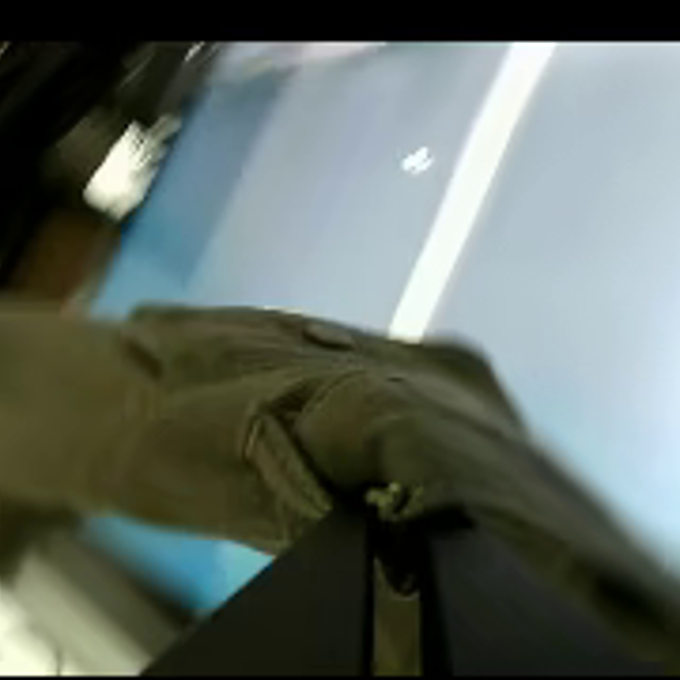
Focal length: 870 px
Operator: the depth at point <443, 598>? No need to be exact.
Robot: Somewhere near 124 millimetres.
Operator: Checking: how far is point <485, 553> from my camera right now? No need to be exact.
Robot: About 130 millimetres.
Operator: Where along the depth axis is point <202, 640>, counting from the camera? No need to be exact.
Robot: I'd estimate 102 millimetres.
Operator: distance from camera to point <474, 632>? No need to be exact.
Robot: Close to 108 millimetres.
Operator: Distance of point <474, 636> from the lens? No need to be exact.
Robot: It's 107 millimetres away.
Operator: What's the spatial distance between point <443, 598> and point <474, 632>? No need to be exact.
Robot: Roughly 16 millimetres.
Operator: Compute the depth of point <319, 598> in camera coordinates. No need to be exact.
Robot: Close to 113 millimetres.
